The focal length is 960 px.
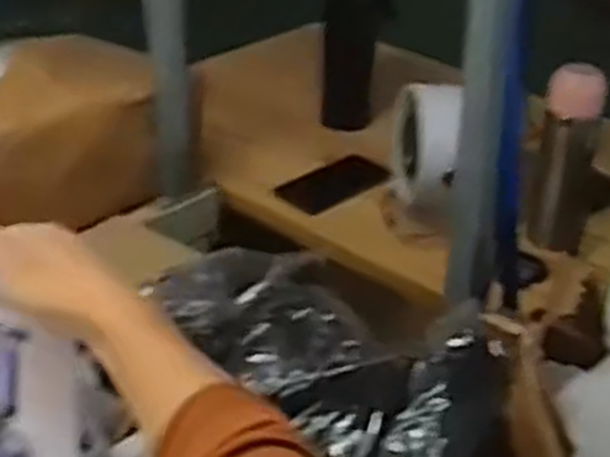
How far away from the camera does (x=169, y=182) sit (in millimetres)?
1169

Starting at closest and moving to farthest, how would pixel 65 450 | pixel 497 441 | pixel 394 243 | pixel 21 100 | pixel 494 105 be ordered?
pixel 65 450
pixel 497 441
pixel 494 105
pixel 21 100
pixel 394 243

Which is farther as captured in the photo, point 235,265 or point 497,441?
point 235,265

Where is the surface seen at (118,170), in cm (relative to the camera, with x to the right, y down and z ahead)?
(-21.6, -6.8, 112.4)

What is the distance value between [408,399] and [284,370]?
98 millimetres

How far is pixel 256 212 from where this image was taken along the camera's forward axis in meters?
1.23

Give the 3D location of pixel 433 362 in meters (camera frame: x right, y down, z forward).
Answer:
(0.099, 0.103, 0.749)

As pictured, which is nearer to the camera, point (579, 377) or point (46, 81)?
point (579, 377)

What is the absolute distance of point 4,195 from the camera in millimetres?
1033

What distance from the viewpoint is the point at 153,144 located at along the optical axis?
113.8cm

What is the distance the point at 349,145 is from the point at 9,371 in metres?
0.86

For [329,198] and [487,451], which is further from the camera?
[329,198]

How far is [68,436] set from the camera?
1.843 ft

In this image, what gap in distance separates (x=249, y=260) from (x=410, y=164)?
0.33 m

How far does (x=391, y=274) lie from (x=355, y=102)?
35.4cm

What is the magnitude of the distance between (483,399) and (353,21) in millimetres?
712

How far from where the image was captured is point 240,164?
4.314 ft

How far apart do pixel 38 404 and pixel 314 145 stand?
84.8cm

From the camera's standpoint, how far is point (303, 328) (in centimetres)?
79.6

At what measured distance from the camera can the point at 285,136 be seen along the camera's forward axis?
1397mm

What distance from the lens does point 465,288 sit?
0.88m

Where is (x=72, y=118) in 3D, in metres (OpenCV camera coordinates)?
(-0.255, -0.121, 1.056)

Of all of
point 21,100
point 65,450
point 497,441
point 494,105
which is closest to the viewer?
point 65,450
